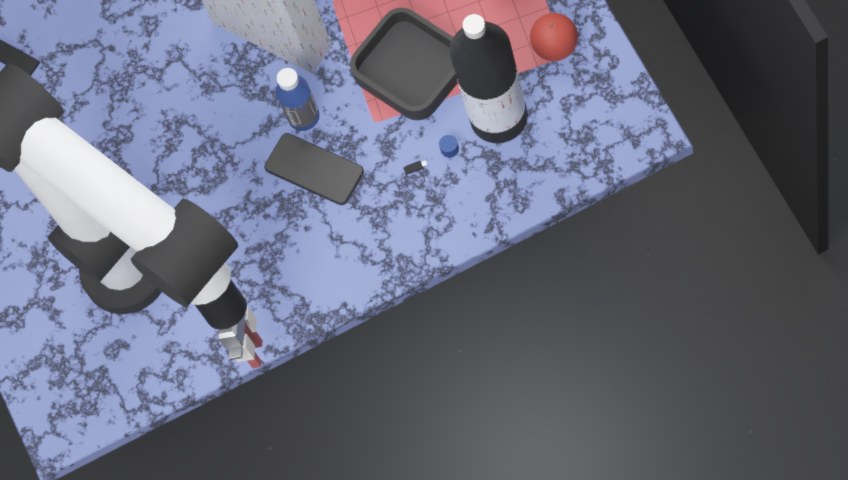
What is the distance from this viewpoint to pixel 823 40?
151.34 inches

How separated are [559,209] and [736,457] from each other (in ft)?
2.39

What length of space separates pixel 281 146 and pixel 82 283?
363 mm

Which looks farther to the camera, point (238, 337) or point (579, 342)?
point (579, 342)

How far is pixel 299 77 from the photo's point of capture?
13.067ft

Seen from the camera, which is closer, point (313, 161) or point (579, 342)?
point (313, 161)

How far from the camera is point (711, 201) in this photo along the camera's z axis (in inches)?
183.35

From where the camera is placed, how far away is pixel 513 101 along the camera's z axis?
154.37 inches

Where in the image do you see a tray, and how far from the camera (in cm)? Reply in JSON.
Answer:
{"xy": [406, 64], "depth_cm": 408.7}

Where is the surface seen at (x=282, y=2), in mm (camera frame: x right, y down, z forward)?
(-205, -343, 3889)

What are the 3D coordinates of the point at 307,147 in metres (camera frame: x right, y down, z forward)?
(-0.176, -0.139, 4.053)

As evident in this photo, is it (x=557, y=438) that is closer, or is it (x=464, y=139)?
(x=464, y=139)

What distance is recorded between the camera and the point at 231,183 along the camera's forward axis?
4058 millimetres

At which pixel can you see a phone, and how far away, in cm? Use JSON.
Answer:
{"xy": [314, 169], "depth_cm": 403.8}

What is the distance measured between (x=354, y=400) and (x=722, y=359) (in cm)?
63.1

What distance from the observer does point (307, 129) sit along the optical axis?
407.1cm

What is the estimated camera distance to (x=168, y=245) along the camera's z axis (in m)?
3.55

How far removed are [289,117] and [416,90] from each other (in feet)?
0.65

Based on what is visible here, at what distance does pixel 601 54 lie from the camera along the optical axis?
4.05 meters
